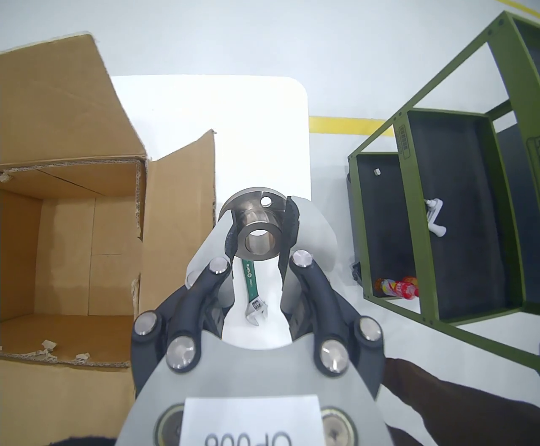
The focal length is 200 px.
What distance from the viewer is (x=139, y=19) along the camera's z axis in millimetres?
1124

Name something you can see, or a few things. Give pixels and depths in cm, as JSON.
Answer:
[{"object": "grey metal flanged bushing", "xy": [248, 201], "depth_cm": 12.9}, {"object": "green-handled adjustable wrench", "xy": [251, 291], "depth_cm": 37.0}, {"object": "green metal rack", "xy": [411, 168], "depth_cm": 59.1}]

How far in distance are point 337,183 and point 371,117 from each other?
1.508 feet

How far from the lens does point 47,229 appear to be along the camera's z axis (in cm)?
37.5

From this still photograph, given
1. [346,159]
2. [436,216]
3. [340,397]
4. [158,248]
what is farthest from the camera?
[346,159]

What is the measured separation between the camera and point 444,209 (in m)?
0.606

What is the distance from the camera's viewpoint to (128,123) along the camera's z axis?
0.662 ft

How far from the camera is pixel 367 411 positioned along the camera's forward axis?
0.046 m

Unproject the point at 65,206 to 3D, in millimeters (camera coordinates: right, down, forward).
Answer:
(-383, -21, 382)

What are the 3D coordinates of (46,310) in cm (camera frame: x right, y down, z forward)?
(-40.1, 17.5, 35.4)

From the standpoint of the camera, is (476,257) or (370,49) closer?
(476,257)

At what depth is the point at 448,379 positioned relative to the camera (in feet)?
3.082

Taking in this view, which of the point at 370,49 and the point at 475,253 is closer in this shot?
the point at 475,253

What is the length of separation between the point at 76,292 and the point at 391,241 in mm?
1069

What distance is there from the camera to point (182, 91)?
422 mm

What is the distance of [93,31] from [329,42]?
1430 mm

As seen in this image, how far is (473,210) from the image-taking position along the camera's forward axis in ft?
2.010

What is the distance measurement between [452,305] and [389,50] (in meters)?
1.479
